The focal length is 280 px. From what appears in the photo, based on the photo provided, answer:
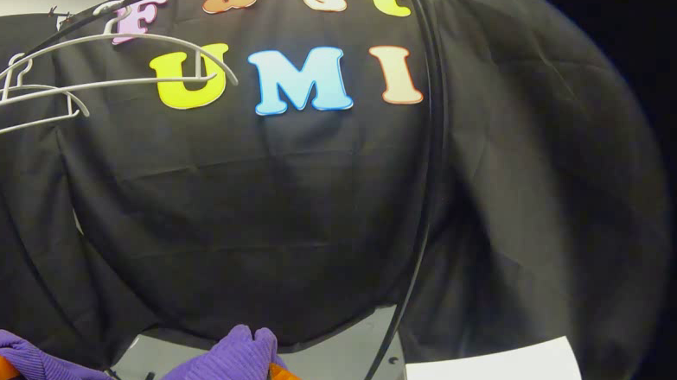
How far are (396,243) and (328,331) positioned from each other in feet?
1.887

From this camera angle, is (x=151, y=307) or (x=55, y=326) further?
(x=151, y=307)

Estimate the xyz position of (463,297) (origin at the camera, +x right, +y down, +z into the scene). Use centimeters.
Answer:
(56.8, 47.1, 102.8)

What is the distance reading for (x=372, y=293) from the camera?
4.141ft

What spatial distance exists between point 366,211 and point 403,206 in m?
0.194

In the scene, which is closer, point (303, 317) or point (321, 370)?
point (321, 370)

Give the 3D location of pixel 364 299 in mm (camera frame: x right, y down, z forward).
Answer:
(149, 579, 1235)

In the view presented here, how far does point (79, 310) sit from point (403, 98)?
1.670 m

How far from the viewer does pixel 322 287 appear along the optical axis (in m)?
1.112

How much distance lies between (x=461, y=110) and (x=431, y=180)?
824mm

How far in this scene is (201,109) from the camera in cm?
92.7

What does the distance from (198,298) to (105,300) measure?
1.529 ft

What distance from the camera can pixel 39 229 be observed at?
0.576 metres

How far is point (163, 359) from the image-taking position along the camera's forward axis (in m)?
0.815

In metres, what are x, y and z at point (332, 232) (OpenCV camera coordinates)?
(-0.022, 0.190, 1.082)

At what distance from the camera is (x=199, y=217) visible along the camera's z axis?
0.958m

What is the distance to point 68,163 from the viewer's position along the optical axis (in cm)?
76.4

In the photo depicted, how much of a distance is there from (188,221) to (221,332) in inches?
25.27

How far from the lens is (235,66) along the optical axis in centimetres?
93.8

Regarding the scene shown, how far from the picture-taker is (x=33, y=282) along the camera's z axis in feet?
1.627
